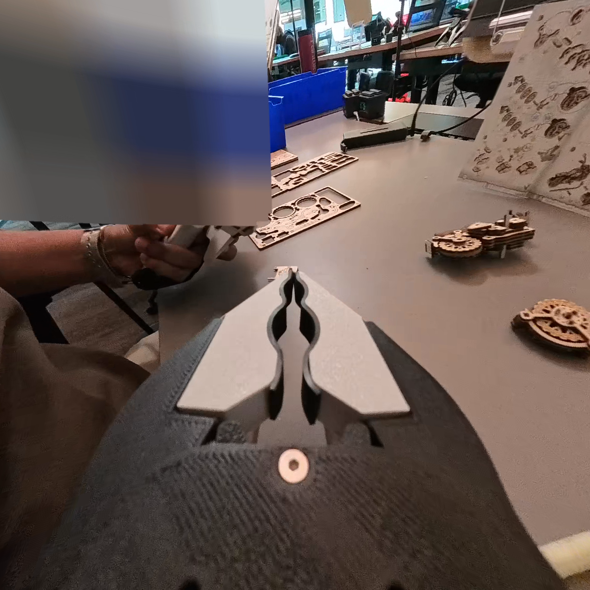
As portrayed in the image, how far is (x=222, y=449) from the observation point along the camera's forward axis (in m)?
0.052

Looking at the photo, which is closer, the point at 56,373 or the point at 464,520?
the point at 464,520

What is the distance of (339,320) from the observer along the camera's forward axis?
0.312ft

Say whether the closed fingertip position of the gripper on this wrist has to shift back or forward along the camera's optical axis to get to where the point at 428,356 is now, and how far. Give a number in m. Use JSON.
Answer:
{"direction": "forward", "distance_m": 0.034}

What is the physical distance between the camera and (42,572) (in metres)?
0.041

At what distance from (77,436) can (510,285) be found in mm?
359

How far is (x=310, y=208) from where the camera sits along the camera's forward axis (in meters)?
0.382

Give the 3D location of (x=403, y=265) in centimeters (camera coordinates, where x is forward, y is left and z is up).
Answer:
(26.0, -11.4, 3.0)

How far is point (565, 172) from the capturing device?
26.8cm

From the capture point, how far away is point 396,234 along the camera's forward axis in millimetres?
300

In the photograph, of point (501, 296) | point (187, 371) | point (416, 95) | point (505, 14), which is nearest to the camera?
point (187, 371)

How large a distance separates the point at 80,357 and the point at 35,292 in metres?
0.146

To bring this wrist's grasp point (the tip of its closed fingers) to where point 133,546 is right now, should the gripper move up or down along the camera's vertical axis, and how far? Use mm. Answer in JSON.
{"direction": "down", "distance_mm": 55}

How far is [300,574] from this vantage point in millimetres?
38

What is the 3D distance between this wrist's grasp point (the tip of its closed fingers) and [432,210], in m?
0.263

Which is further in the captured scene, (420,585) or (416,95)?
(416,95)

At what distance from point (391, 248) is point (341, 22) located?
18.649 ft

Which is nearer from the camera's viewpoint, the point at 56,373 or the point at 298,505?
the point at 298,505

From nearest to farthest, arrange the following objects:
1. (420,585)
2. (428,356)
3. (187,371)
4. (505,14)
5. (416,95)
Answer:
(420,585) < (187,371) < (428,356) < (505,14) < (416,95)

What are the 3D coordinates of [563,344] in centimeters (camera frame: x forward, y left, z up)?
(16.3, -17.7, -3.2)

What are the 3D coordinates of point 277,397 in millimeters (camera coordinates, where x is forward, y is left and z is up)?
(74, 5, -31)

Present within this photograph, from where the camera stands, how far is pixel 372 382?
0.235 feet

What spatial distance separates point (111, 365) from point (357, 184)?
42.3 centimetres

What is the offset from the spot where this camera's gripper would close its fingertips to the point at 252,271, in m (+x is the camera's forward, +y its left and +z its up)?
(0.150, 0.052, 0.015)

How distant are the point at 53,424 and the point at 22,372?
0.049m

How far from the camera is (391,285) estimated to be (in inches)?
9.63

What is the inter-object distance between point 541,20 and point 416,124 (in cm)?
34.9
